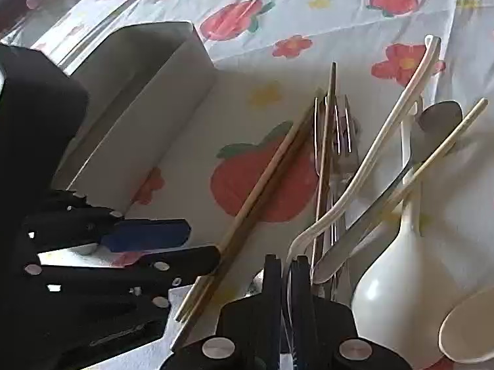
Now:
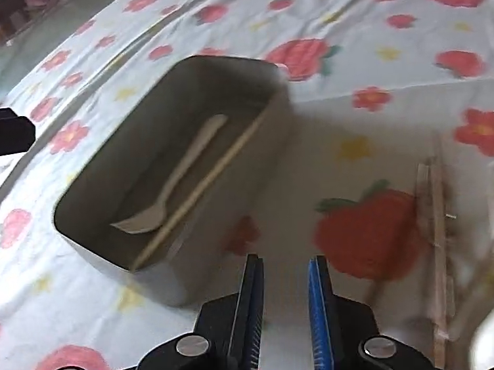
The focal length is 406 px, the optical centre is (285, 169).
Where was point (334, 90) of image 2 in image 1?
[259, 42]
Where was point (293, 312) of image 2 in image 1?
hidden
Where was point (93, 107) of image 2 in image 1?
hidden
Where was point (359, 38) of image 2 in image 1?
out of view
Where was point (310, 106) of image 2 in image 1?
[232, 60]
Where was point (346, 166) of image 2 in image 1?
[254, 112]
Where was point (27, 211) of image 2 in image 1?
out of view
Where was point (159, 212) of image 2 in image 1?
hidden
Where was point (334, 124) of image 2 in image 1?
[251, 75]
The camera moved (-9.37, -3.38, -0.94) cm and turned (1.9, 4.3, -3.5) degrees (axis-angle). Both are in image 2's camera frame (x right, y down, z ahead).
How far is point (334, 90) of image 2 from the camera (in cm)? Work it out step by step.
In image 1: (259, 42)
Lens distortion: too large to triangulate
Depth by eye ≈ 38.2 cm
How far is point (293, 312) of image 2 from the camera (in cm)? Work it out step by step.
In image 1: hidden, so can't triangulate
Depth by eye ≈ 24.8 cm
